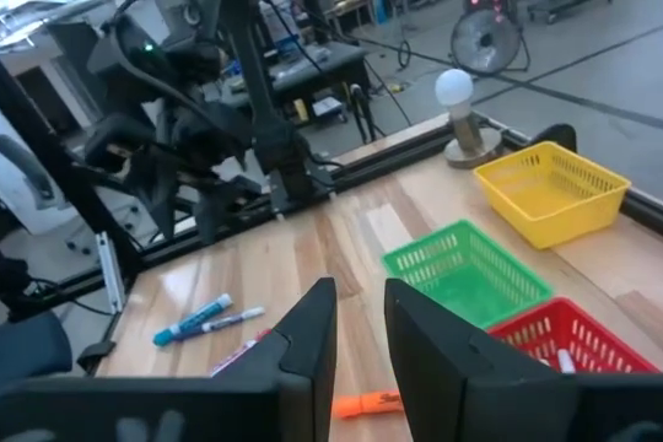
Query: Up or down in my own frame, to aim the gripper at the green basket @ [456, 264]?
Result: down
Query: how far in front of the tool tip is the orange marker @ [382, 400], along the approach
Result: 0.187 meters
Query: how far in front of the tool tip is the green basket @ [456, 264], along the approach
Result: 0.334 meters
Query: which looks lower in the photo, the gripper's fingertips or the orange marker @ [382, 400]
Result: the orange marker @ [382, 400]
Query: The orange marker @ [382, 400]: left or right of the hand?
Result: right
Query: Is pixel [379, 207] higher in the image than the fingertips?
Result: yes
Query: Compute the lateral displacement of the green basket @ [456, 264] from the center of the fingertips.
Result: right 0.149 meters
